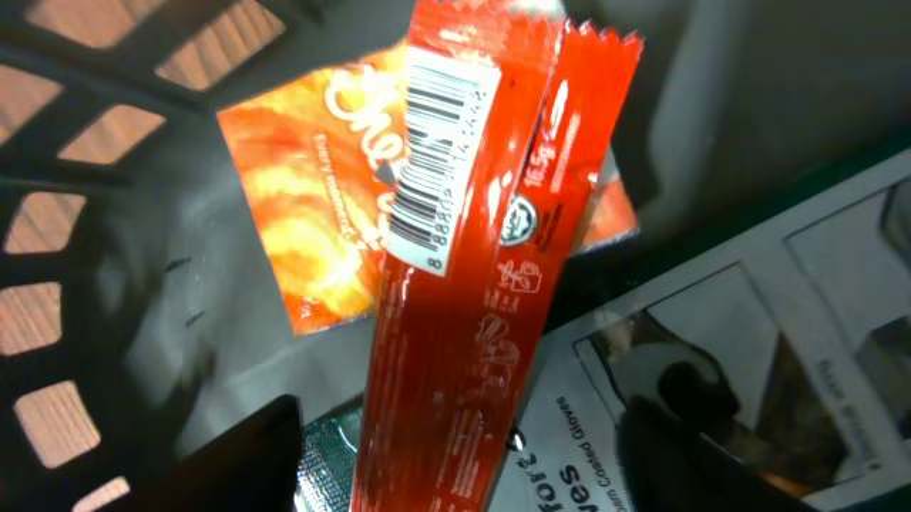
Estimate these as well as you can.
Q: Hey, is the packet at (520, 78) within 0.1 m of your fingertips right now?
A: yes
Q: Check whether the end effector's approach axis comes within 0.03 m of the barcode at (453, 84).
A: no
